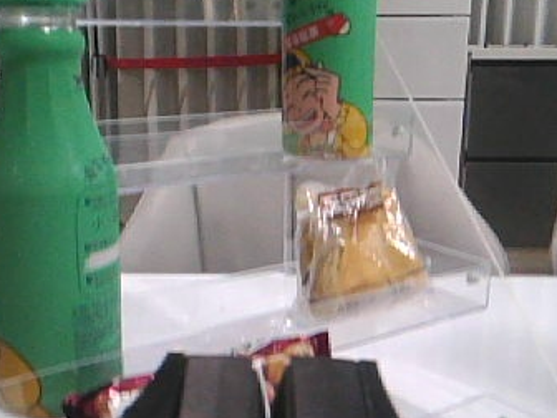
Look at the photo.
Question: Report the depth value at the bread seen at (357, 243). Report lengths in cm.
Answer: About 50.8 centimetres

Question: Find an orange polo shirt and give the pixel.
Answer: Not found

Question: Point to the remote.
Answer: Not in view

